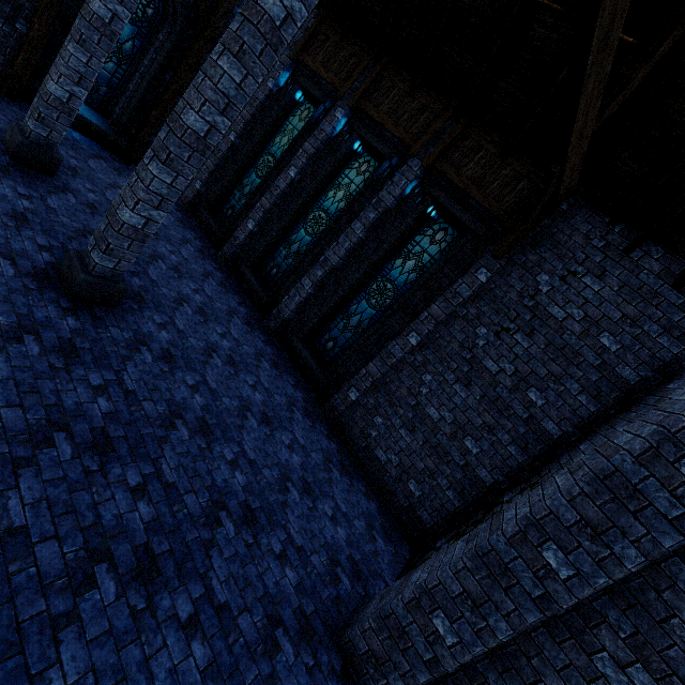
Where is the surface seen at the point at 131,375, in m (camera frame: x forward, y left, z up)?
(5.09, 3.14, -0.49)

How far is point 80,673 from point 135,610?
0.53 meters

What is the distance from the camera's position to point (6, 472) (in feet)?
10.6

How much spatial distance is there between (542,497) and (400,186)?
702 centimetres

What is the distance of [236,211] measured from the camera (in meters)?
11.3

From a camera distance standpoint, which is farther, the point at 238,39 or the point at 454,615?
the point at 238,39

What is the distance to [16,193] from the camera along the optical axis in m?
6.14

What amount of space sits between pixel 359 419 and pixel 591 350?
190 inches

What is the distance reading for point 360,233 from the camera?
336 inches

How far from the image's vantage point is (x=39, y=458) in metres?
3.49

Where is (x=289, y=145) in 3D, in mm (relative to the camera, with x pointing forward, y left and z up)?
(10094, 1561, 5820)

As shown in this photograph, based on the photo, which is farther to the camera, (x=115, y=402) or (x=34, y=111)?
(x=34, y=111)

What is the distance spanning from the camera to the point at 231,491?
4.91 meters

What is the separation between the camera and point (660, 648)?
10.7 feet

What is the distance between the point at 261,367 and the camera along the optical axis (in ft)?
26.3

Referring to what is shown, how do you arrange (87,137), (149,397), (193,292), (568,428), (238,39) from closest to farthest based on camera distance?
(238,39), (149,397), (568,428), (193,292), (87,137)

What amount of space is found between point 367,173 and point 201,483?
27.3 ft

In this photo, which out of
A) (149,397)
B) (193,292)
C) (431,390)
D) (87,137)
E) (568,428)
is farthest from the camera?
(87,137)

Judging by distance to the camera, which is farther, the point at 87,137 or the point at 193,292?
the point at 87,137

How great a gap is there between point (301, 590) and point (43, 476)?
3.35m

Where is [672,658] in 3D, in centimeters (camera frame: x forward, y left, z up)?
(321, -309, -296)

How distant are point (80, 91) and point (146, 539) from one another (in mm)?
8109

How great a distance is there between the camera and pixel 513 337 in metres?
6.80
